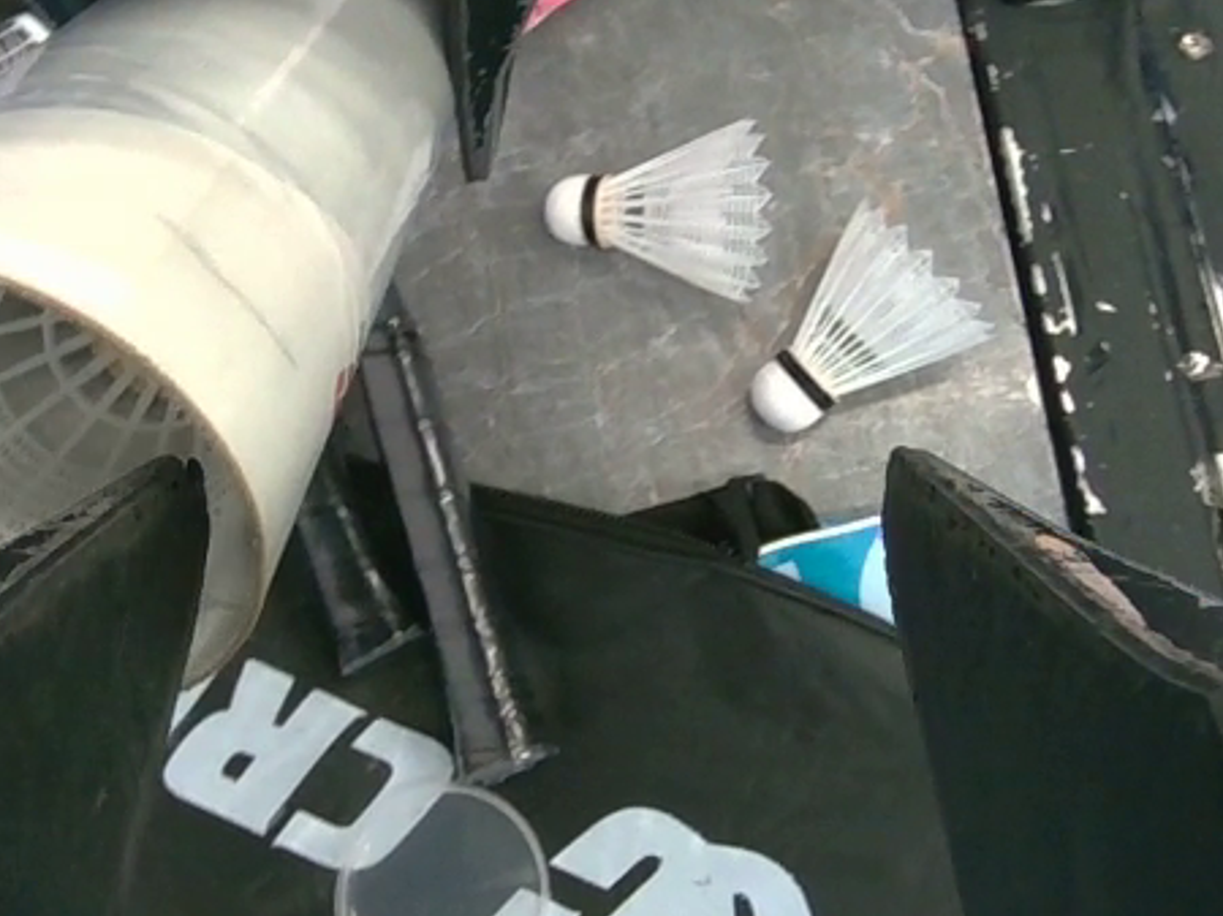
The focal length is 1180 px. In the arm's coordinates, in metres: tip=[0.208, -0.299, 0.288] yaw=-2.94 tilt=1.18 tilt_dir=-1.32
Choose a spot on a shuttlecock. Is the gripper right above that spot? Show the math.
Shuttlecock: pixel (887, 324)
Going straight down, the gripper lands at: (652, 610)
Offset right in the picture ≈ 0.080 m
Offset up in the picture ≈ 0.089 m
Picture right, in the arm's axes = (cos(yaw), sin(yaw)) = (cos(-2.94), sin(-2.94)) = (-0.980, -0.200)
Picture up, in the arm's axes = (-sin(yaw), cos(yaw)) = (0.200, -0.980)
Move = offset right × picture right + offset up × picture up = 0.080 × (-0.980, -0.200) + 0.089 × (0.200, -0.980) = (-0.061, -0.103) m
Target = tip + move = (0.208, -0.299) + (-0.061, -0.103) = (0.147, -0.402) m
Length of the move = √((-0.061)² + (-0.103)²) = 0.120 m
Lined up (within 0.02 m)? 0.120 ≥ 0.02, so no
